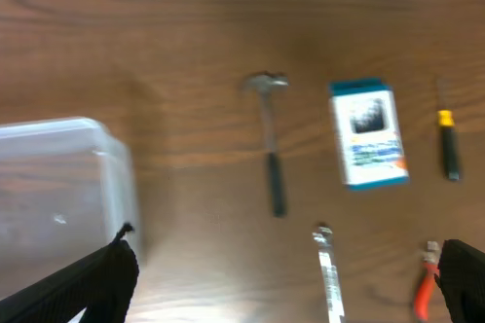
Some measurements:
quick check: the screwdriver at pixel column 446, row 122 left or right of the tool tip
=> For the screwdriver at pixel column 446, row 122, it's right.
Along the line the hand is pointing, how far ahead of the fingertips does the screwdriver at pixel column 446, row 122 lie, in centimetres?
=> 34.6 cm along the approach axis.
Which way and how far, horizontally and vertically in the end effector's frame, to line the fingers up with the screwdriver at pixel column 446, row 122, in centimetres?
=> To line the gripper up with the screwdriver at pixel column 446, row 122 in its own frame, it should move 22.4 cm right and 7.5 cm down.
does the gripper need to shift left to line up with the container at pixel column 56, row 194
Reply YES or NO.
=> YES
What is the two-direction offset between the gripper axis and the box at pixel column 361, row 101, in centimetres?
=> To line the gripper up with the box at pixel column 361, row 101 in its own frame, it should move 9.9 cm right and 4.3 cm down.
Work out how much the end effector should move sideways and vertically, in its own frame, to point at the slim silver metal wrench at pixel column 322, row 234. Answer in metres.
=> It's 0.048 m right and 0.199 m down in the gripper's frame.
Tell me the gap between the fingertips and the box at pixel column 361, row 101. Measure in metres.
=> 0.349 m, roughly.
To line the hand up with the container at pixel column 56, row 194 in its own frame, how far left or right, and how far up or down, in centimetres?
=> The in-plane displacement from the gripper axis to the container at pixel column 56, row 194 amounts to 27.2 cm left and 13.1 cm down.
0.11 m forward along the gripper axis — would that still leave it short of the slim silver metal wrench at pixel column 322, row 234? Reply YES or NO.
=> YES
